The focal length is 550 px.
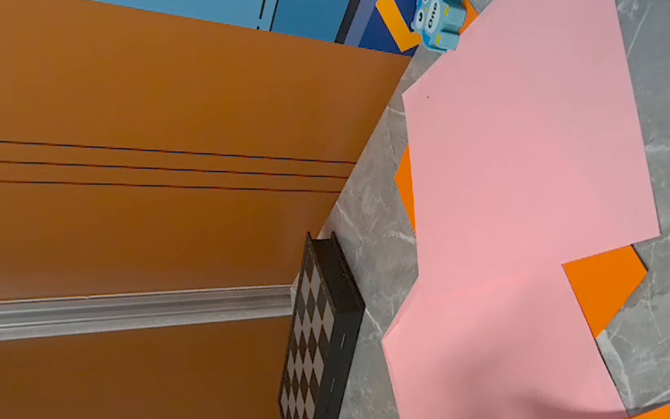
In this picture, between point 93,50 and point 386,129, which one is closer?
point 93,50

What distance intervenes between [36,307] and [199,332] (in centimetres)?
23.6

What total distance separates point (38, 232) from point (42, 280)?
0.14 metres

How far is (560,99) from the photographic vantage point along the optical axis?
1.146 ft

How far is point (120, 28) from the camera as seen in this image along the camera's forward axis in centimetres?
55.0

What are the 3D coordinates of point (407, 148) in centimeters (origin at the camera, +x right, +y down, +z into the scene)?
(8.1, -6.1, 58.4)

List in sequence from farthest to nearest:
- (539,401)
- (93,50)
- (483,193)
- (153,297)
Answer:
(153,297) → (93,50) → (483,193) → (539,401)

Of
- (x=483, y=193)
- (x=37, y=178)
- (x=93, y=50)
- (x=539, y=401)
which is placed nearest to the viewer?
(x=539, y=401)

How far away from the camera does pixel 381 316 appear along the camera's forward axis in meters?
0.65

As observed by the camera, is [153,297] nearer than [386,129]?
No

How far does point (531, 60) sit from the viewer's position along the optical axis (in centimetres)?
38.0

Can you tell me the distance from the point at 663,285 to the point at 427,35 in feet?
1.05

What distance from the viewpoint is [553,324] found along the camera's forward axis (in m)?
0.35

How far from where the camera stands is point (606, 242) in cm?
30.6

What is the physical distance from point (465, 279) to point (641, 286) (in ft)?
0.65

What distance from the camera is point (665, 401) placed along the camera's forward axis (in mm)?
264

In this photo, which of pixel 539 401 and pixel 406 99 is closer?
pixel 539 401

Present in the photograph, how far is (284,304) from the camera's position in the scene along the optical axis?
3.596 feet

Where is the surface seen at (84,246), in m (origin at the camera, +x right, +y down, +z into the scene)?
(-0.331, 0.047, 0.871)

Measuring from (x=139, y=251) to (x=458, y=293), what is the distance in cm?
57.1

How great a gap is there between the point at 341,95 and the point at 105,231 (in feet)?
1.28

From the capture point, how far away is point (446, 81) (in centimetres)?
50.6

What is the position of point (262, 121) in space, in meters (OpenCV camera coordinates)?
(-0.076, -0.097, 0.677)
